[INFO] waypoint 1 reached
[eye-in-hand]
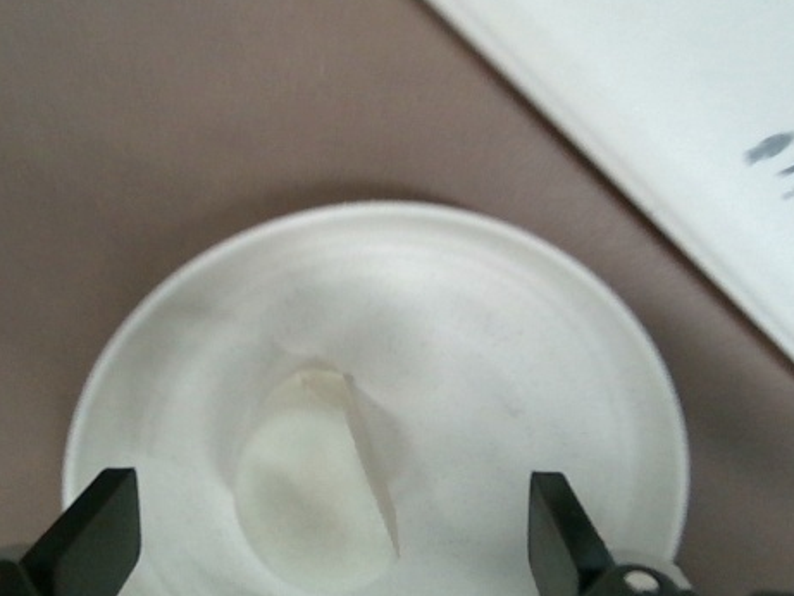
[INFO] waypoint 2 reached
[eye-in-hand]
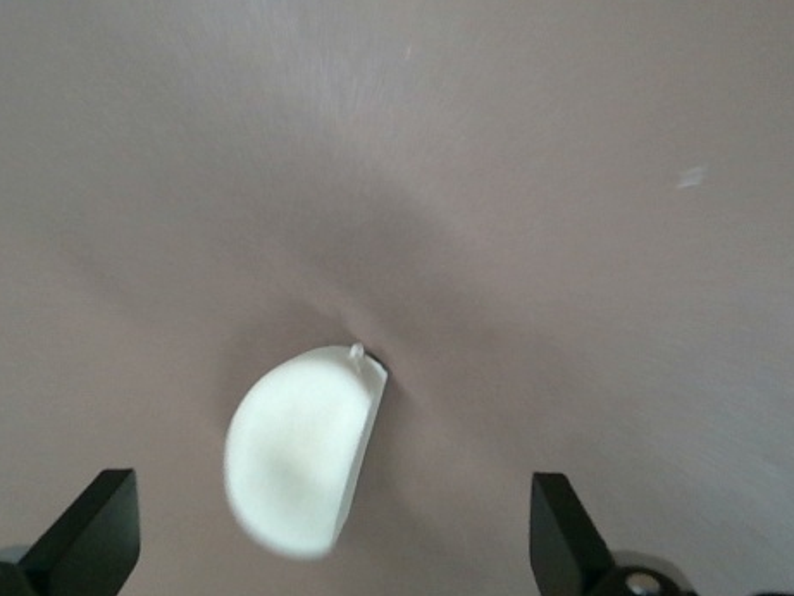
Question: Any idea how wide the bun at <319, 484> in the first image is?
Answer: around 4.2 cm

